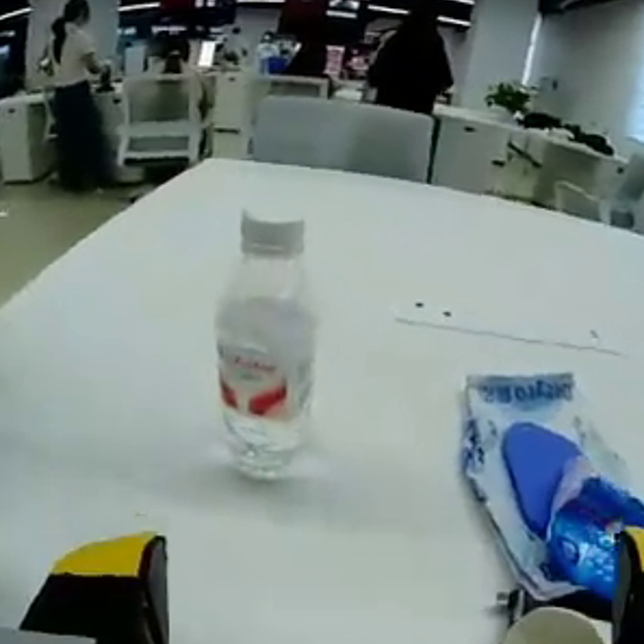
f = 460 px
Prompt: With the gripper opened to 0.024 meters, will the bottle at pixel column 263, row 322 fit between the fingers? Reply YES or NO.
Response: NO

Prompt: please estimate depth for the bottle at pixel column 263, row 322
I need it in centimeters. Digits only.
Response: 22.2

